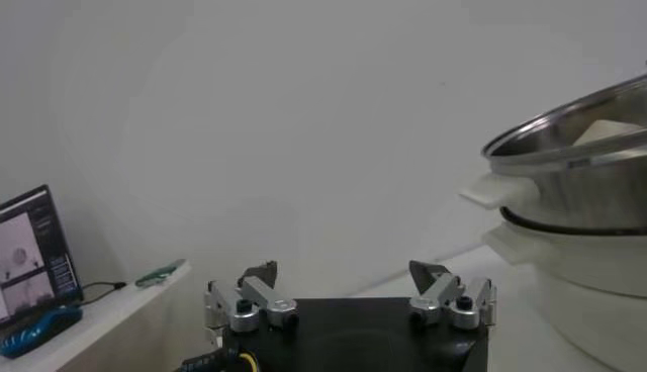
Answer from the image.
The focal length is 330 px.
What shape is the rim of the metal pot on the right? Round
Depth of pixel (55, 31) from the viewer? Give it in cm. Approximately 69.7 cm
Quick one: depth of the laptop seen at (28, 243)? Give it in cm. Approximately 67.6 cm
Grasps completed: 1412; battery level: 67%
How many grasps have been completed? 1412 grasps
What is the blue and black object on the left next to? It is next to the laptop.
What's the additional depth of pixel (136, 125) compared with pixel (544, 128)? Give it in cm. Approximately 27.1 cm
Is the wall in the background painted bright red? No, it's a plain pale grey-white.
